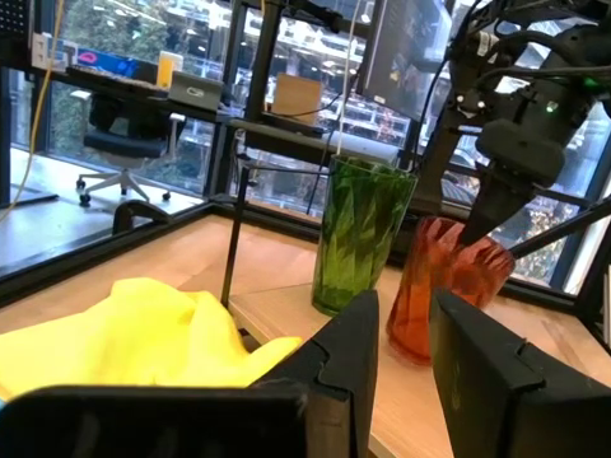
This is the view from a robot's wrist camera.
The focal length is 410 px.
The green tumbler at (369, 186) lies ahead of the gripper tips, along the gripper axis, by 29 cm.
The remaining forward travel before the fingers are even with the yellow cloth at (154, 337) is 18 cm.
The gripper is lined up with the yellow cloth once it moves 18 cm left and 14 cm down.
